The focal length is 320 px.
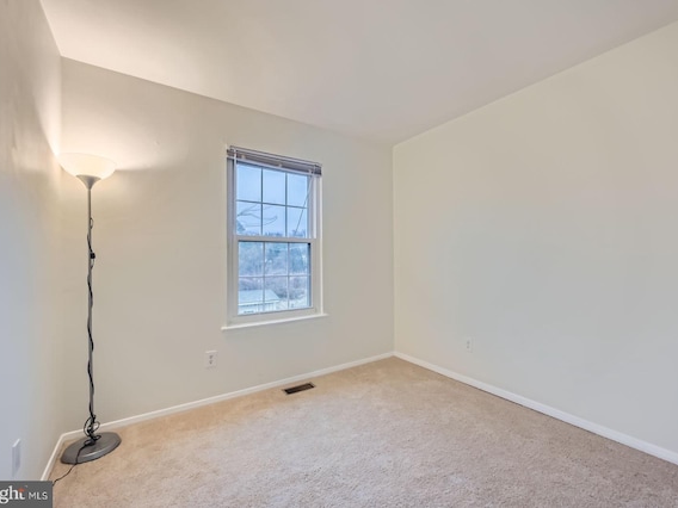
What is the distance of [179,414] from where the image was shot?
96.4 inches

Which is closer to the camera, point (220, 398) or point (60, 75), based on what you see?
point (60, 75)

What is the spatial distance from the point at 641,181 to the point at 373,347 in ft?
8.77

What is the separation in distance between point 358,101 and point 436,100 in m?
0.65

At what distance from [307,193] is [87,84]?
5.85 ft

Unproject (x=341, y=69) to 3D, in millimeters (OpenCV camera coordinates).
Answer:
(27, -1288, 2231)

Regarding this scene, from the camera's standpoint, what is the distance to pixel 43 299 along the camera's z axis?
1809 mm

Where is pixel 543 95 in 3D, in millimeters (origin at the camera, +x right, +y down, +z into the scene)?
(1532, -1180, 2318)

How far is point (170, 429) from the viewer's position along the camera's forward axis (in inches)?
87.6

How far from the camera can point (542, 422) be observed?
7.14ft

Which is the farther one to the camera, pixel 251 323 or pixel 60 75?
pixel 251 323

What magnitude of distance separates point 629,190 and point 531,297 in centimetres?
94

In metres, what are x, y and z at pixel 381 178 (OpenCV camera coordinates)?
(0.50, -0.87, 3.66)

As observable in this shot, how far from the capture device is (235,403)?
2.60 metres

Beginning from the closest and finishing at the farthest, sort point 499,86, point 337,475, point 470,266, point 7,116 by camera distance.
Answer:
1. point 7,116
2. point 337,475
3. point 499,86
4. point 470,266

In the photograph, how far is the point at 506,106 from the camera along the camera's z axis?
2571mm

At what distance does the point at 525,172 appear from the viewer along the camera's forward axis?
2459mm

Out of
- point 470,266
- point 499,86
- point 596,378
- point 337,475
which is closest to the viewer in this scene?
point 337,475

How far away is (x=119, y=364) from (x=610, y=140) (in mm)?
3620

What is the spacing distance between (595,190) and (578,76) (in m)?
0.80

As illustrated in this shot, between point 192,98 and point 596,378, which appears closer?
point 596,378

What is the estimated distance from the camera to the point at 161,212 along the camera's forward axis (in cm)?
244

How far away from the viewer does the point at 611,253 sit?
1989 millimetres
